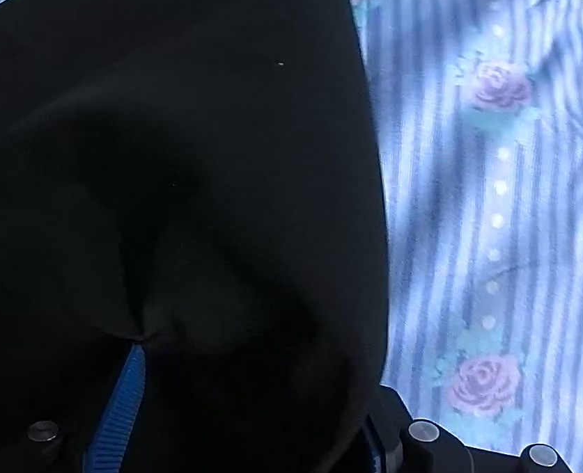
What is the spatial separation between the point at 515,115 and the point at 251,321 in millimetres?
96

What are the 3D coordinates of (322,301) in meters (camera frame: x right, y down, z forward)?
(0.007, 0.015, 0.098)

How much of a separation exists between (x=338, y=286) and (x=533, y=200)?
2.53 inches

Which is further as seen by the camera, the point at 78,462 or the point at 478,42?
the point at 478,42

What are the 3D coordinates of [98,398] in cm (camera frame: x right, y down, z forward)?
(-4.3, 3.8, 8.6)

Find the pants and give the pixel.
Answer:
(248, 135)

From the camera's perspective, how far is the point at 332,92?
109 mm

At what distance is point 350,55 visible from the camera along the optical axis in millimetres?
112

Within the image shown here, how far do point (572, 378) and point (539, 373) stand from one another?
12 mm

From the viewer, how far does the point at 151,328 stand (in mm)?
111

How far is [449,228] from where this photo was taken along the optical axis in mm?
113

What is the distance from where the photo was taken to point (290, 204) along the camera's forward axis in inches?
3.99

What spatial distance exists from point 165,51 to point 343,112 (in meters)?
0.06

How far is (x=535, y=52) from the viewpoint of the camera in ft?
0.37

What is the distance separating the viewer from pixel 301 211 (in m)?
0.10

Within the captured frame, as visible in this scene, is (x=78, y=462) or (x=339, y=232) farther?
(x=339, y=232)

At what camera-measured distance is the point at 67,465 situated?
65 mm
